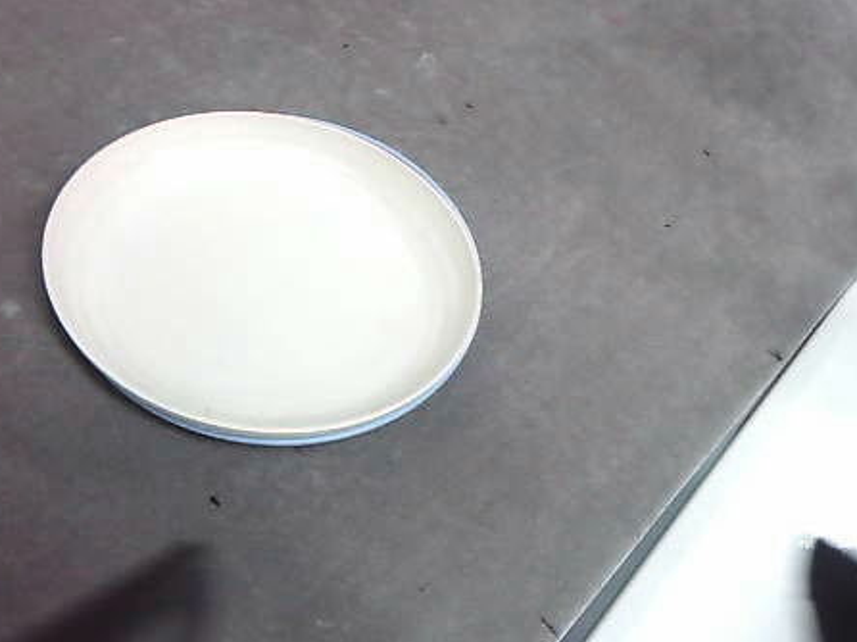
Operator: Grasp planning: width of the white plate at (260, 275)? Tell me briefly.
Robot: The white plate at (260, 275) measures 21.1 centimetres across.
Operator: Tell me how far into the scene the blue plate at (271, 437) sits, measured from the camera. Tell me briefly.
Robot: The camera is separated from the blue plate at (271, 437) by 39.6 centimetres.
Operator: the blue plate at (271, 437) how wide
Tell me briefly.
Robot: In reality, the blue plate at (271, 437) is 21.1 centimetres wide.
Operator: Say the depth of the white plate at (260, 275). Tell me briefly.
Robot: The camera sees the white plate at (260, 275) at a depth of 44.8 centimetres.
